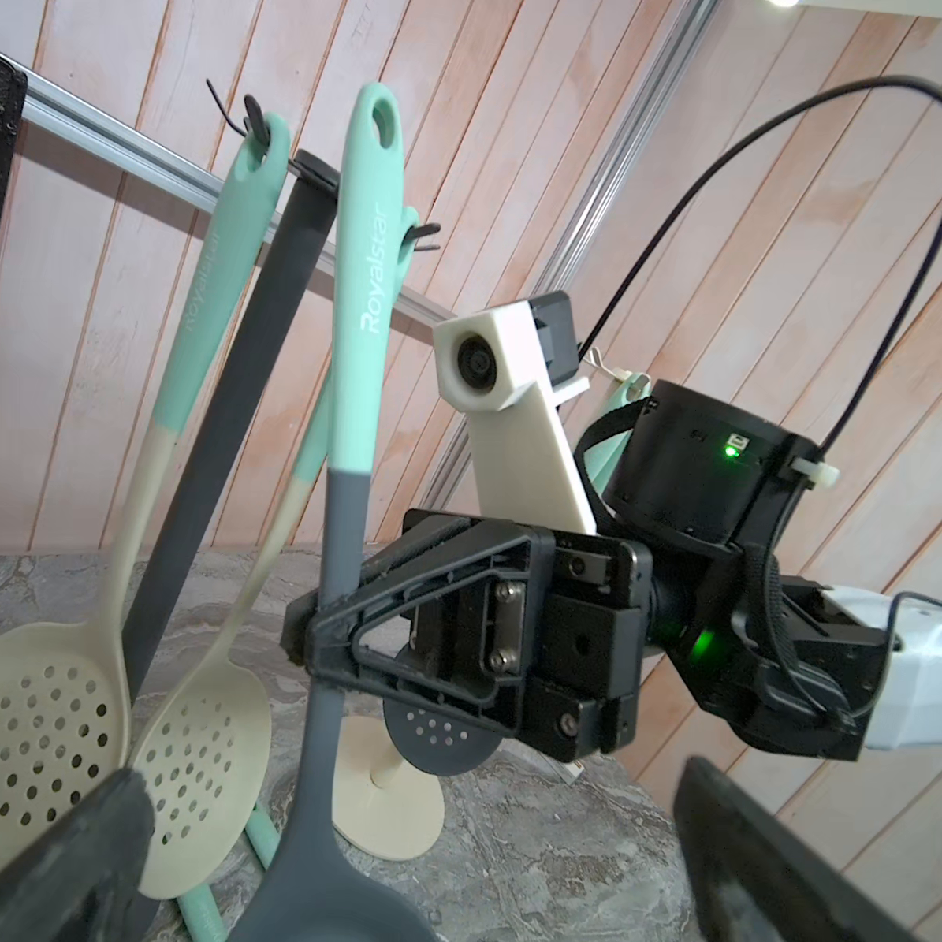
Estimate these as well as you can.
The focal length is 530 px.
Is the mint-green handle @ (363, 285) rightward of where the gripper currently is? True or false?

false

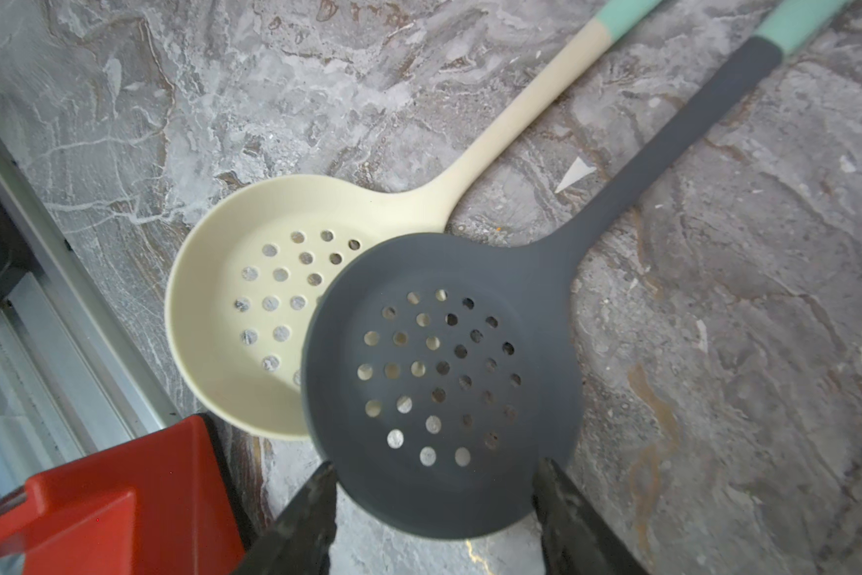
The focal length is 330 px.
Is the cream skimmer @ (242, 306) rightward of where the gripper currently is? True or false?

false

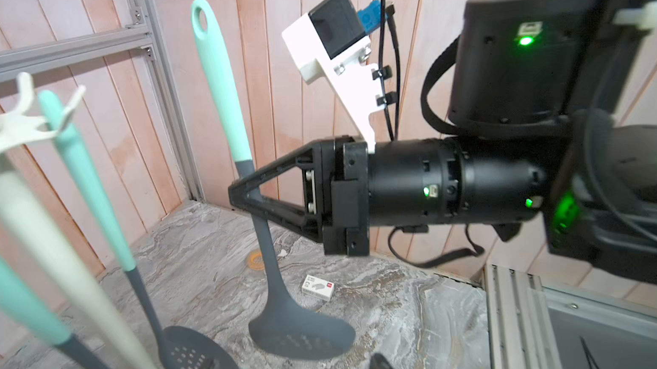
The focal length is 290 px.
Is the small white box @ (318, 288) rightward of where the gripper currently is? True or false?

true

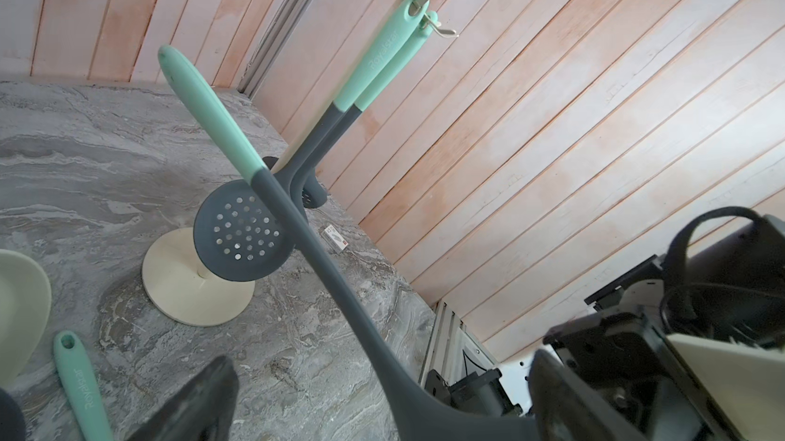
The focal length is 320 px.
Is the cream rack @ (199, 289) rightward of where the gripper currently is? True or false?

false

